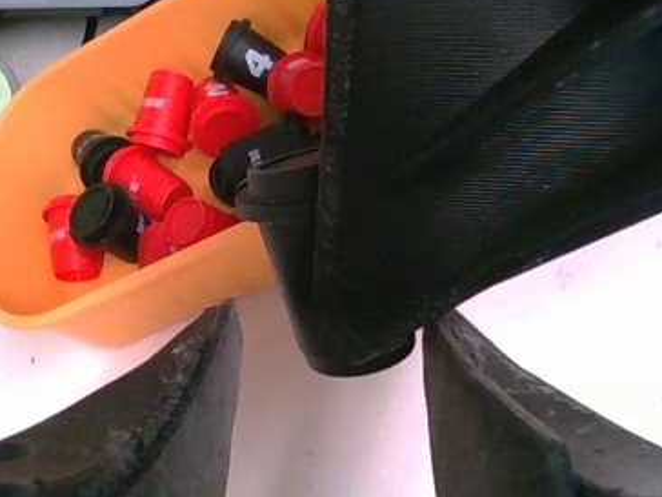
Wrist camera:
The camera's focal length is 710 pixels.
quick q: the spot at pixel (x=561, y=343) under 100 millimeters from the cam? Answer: No.
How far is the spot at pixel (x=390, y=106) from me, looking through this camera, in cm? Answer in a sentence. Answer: Measured from the camera, the spot at pixel (x=390, y=106) is 11.0 centimeters away.
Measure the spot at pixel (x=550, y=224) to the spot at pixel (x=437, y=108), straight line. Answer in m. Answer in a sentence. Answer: Taking depth into account, the spot at pixel (x=550, y=224) and the spot at pixel (x=437, y=108) are 0.026 meters apart.
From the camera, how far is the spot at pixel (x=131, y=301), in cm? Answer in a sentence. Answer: The camera is separated from the spot at pixel (x=131, y=301) by 31.0 centimeters.
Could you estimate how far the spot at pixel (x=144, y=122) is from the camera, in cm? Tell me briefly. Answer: The depth of the spot at pixel (x=144, y=122) is 37.9 centimeters.
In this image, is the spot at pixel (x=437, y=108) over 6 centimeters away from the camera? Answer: Yes.
